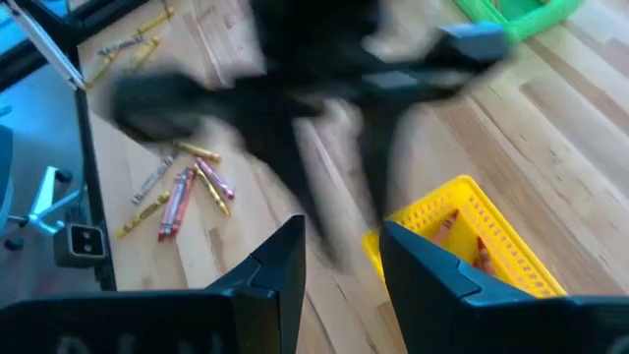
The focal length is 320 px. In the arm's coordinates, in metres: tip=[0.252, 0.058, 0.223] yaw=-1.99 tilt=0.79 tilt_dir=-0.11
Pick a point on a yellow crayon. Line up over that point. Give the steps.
Yellow crayon: pixel (164, 197)
Spot straight below the gripper: (400, 279)
Error right in the picture: about -0.297 m
Error up in the picture: about 0.111 m
Picture right, in the arm's axes = (cos(yaw), sin(yaw)) = (cos(-1.99), sin(-1.99)) = (-0.407, -0.913)
Picture up, in the arm's axes = (-sin(yaw), cos(yaw)) = (0.913, -0.407)
Move = error right * picture right + error up * picture up = -0.297 * (-0.407, -0.913) + 0.111 * (0.913, -0.407) = (0.222, 0.226) m
Goal = tip + move = (0.252, 0.058) + (0.222, 0.226) = (0.474, 0.284) m
Distance to move = sqrt(0.222^2 + 0.226^2) = 0.317 m
Lined up already (within 0.02 m)? 0.317 >= 0.02, so no
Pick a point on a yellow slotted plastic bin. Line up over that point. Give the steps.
Yellow slotted plastic bin: pixel (482, 222)
Spot straight below the gripper: (400, 279)
Error right in the picture: about 0.080 m
Error up in the picture: about 0.047 m
Picture right, in the arm's axes = (cos(yaw), sin(yaw)) = (cos(-1.99), sin(-1.99)) = (-0.407, -0.913)
Picture up, in the arm's axes = (-sin(yaw), cos(yaw)) = (0.913, -0.407)
Move = error right * picture right + error up * picture up = 0.080 * (-0.407, -0.913) + 0.047 * (0.913, -0.407) = (0.010, -0.092) m
Goal = tip + move = (0.252, 0.058) + (0.010, -0.092) = (0.262, -0.034) m
Distance to move = sqrt(0.010^2 + (-0.092)^2) = 0.093 m
Lined up already (within 0.02 m)? 0.093 >= 0.02, so no
